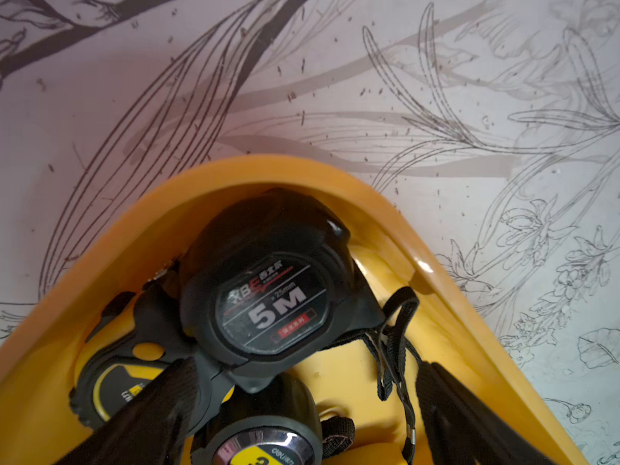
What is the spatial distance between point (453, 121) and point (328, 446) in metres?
0.189

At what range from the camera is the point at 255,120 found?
0.116 metres

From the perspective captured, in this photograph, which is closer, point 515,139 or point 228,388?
point 228,388

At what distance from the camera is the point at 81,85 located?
4.09 inches

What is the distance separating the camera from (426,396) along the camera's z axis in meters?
0.093

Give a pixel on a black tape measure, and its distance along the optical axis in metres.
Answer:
[271,289], 0.091 metres

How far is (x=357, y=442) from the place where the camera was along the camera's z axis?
179 mm

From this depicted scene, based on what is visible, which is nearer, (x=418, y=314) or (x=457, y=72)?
(x=457, y=72)

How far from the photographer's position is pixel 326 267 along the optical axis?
0.091 metres

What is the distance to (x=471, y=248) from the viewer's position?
0.150 meters

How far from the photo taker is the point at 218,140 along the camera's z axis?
11.6cm

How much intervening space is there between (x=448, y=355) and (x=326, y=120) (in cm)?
14.9

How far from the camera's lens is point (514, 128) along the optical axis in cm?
13.2

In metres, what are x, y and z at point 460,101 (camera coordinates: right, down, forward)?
(0.073, -0.059, 0.125)

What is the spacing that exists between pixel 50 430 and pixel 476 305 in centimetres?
21.5

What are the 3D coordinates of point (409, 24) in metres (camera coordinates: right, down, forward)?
(0.043, -0.085, 0.112)

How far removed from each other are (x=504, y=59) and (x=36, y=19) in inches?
7.71

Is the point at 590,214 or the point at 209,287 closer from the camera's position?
the point at 209,287
